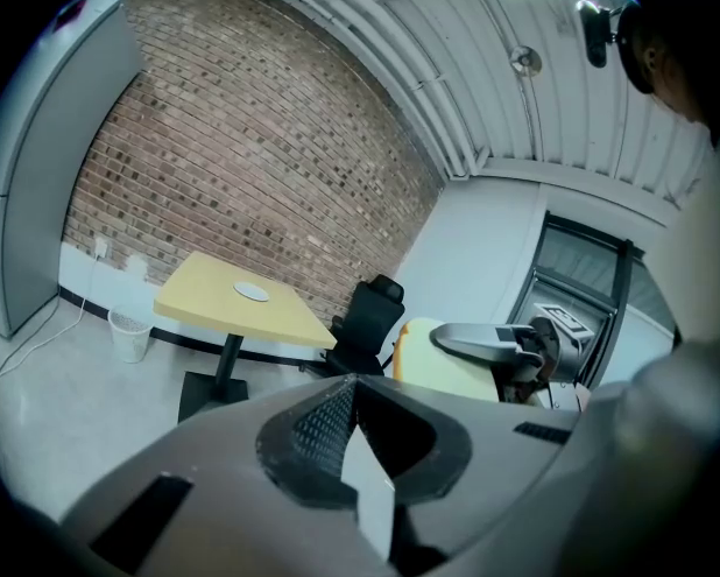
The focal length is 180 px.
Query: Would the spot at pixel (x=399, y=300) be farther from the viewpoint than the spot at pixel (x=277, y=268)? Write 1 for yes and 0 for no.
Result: 1
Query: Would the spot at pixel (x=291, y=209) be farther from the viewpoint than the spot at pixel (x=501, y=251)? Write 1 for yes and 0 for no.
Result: 0
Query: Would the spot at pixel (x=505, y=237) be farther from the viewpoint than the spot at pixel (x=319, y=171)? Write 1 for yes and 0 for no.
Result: 1
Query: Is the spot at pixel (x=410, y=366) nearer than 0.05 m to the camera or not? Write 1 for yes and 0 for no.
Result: 0
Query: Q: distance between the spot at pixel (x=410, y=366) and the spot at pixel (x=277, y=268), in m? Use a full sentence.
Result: The estimated distance from the spot at pixel (x=277, y=268) to the spot at pixel (x=410, y=366) is 1.28 m.
